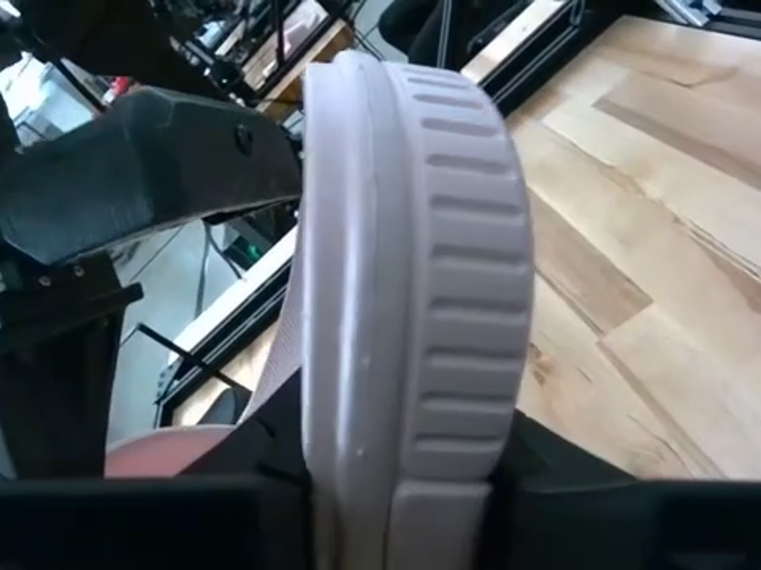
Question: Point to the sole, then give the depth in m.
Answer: [403, 461], 0.062 m

